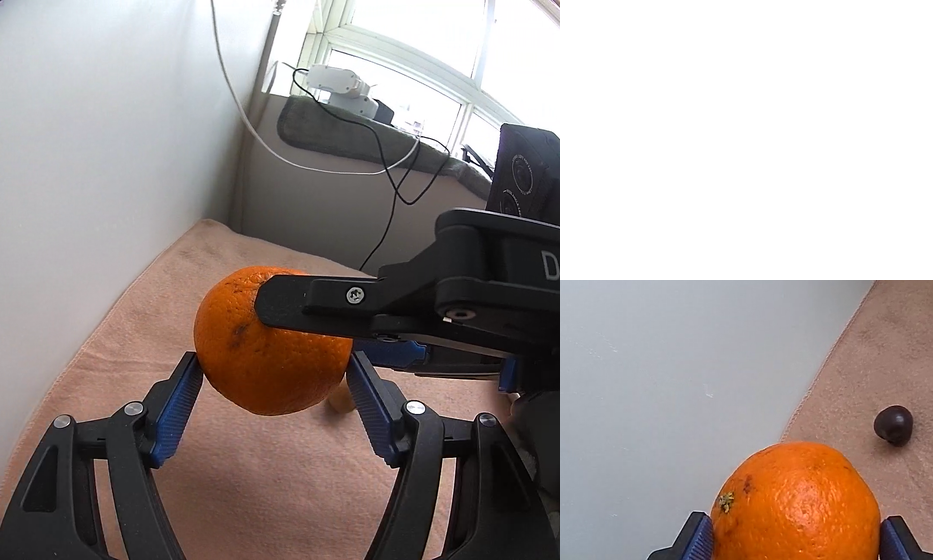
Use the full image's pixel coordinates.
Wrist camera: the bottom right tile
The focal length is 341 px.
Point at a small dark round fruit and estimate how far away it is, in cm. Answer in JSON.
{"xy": [894, 426], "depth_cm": 18.9}
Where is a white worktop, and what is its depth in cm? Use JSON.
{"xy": [570, 335], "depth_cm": 16.7}
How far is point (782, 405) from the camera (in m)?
0.26
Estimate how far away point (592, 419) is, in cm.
18.9
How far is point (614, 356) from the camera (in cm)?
18.7
